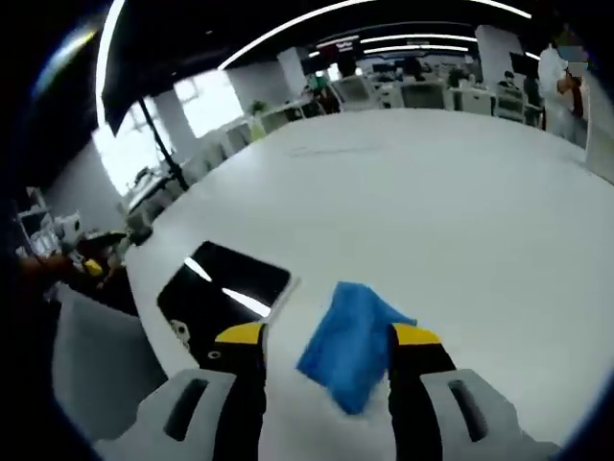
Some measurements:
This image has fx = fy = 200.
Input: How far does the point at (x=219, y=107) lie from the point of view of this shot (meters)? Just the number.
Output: 3.44
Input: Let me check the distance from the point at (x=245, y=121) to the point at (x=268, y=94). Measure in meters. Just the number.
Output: 1.16
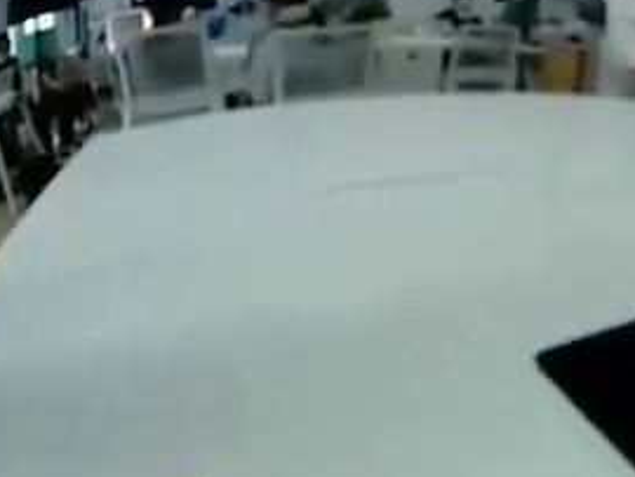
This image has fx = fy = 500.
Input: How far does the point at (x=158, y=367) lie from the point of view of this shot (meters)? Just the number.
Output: 0.35
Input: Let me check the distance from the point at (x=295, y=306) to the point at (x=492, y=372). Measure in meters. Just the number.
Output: 0.17
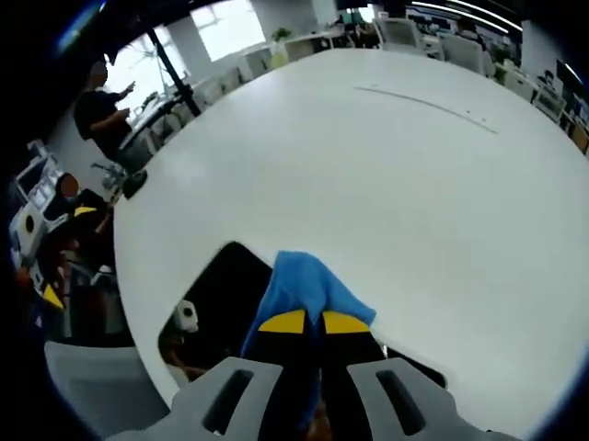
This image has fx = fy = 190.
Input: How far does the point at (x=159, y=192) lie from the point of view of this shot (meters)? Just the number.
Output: 0.29
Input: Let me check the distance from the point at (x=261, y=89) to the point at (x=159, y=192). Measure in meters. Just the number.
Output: 0.40
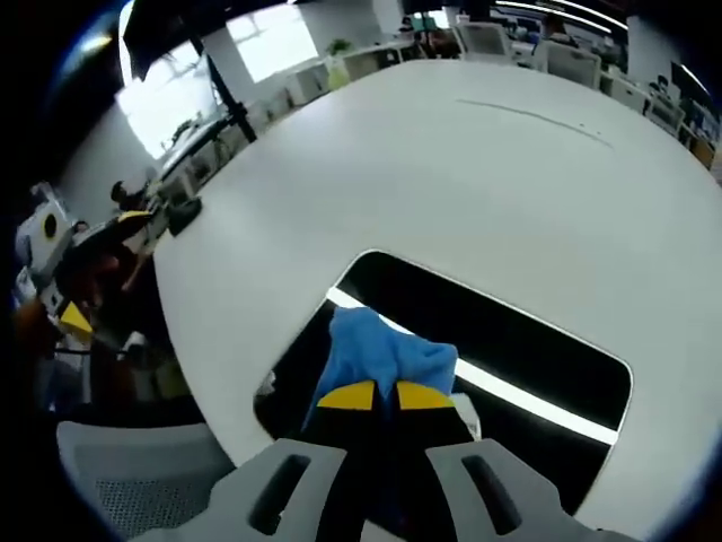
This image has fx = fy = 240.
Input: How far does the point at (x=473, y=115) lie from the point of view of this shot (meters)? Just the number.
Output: 0.29
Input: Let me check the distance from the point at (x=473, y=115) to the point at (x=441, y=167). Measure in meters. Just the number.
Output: 0.17
